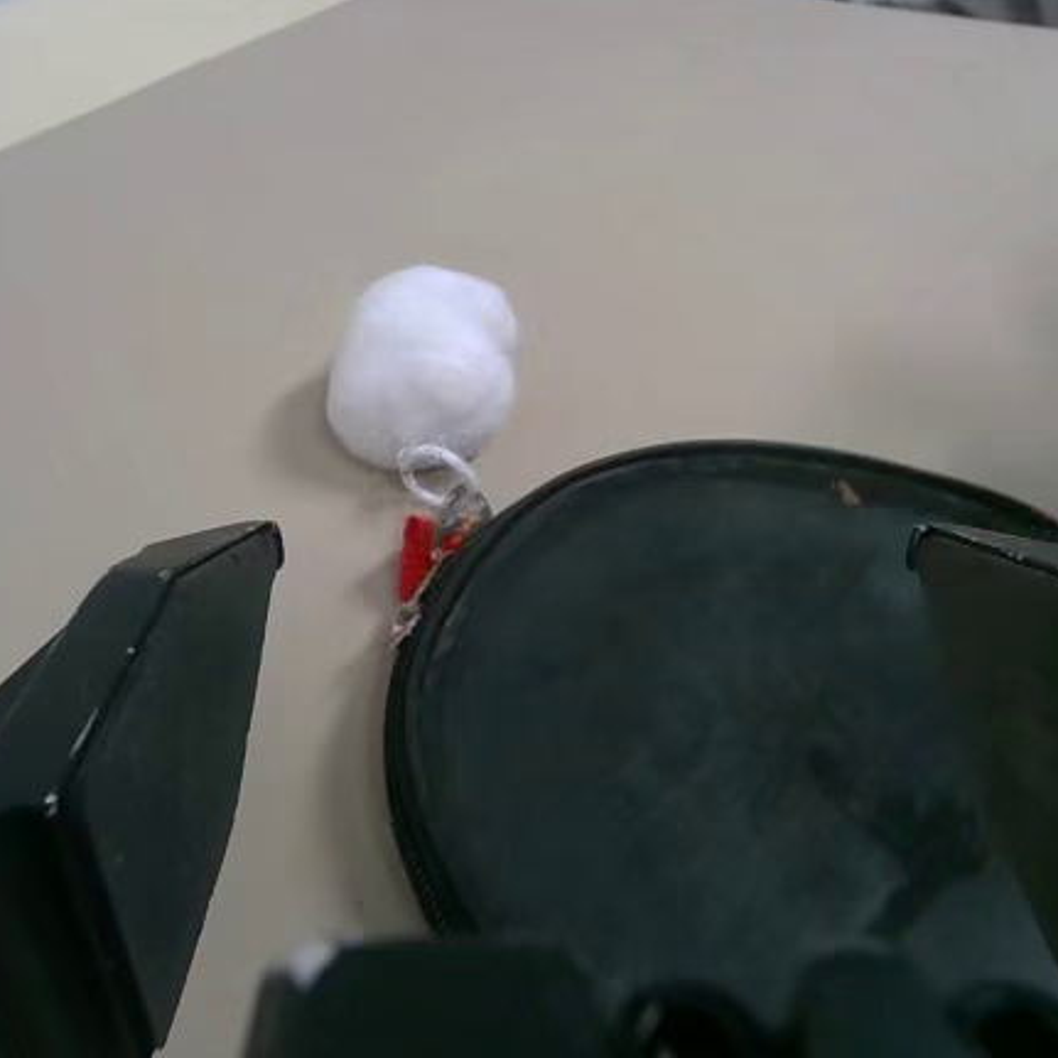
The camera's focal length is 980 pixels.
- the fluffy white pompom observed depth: 0.262 m.
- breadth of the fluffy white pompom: 0.050 m.
